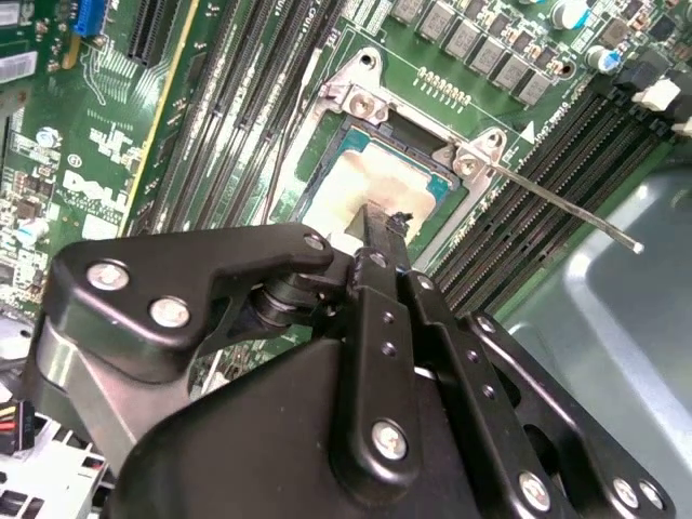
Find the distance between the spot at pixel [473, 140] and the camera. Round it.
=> That's 16 centimeters.
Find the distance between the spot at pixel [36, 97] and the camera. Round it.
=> That's 15 centimeters.
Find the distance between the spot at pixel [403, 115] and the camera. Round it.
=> That's 15 centimeters.
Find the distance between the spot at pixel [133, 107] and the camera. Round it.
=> That's 16 centimeters.
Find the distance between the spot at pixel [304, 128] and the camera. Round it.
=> That's 16 centimeters.
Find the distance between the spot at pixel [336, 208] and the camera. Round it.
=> That's 17 centimeters.
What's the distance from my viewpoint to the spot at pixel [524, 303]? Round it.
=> I'd say 20 centimeters.
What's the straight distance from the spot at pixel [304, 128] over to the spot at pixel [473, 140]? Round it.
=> That's roughly 6 centimeters.
